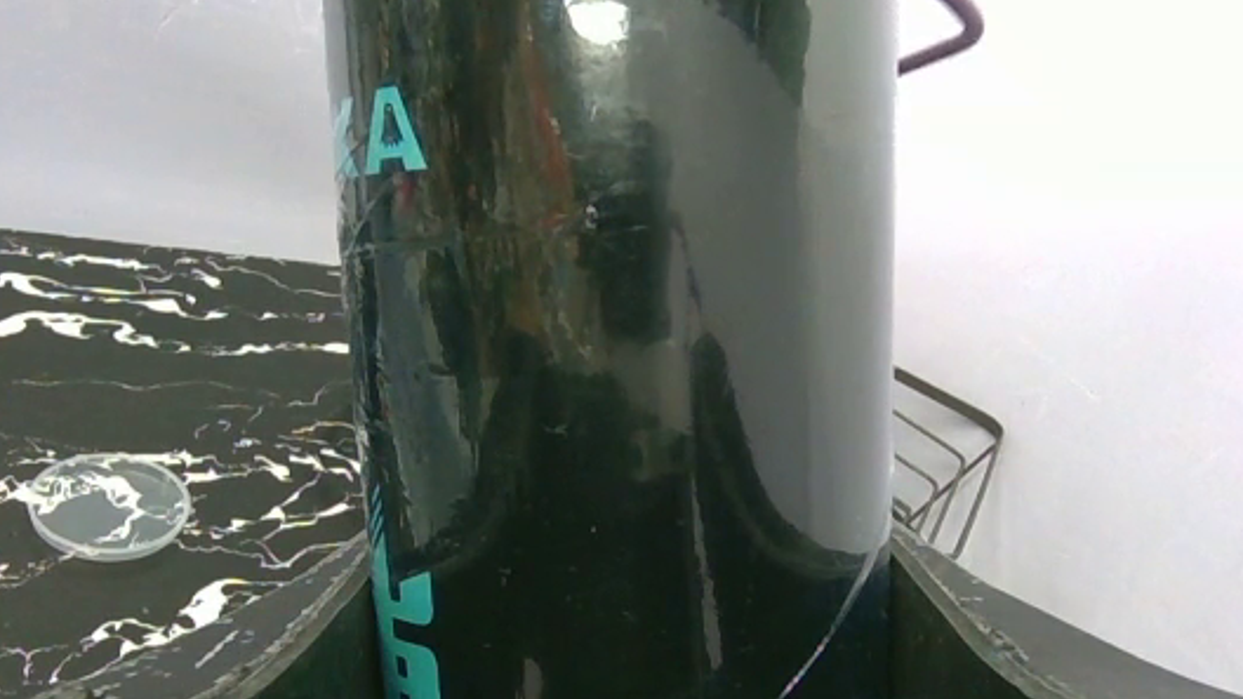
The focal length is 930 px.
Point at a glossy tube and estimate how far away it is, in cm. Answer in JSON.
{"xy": [613, 55], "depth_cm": 8.4}
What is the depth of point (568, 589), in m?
0.092
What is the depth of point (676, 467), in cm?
9.1
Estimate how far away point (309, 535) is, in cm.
46.7
